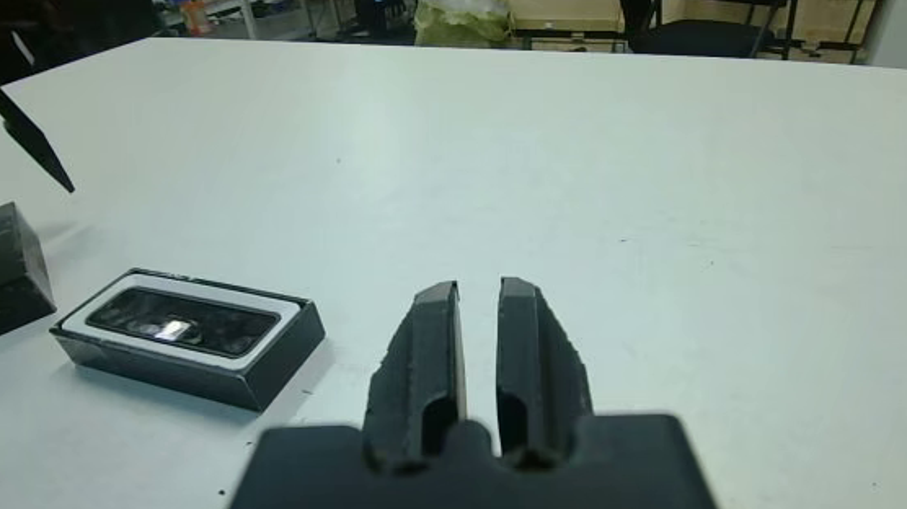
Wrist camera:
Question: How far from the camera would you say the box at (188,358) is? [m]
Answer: 0.192 meters from the camera.

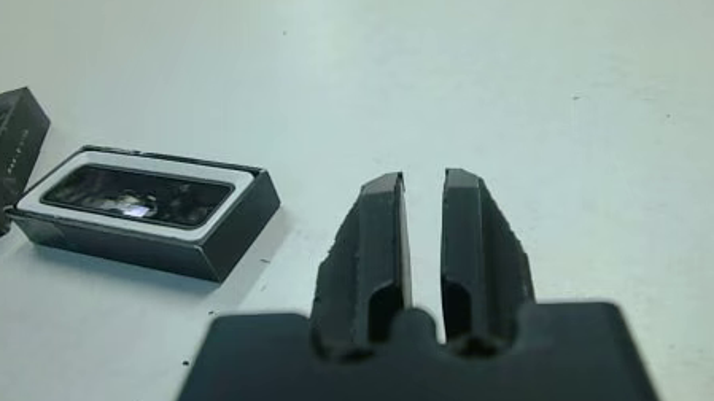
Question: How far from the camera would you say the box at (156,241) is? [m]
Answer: 0.181 meters from the camera.

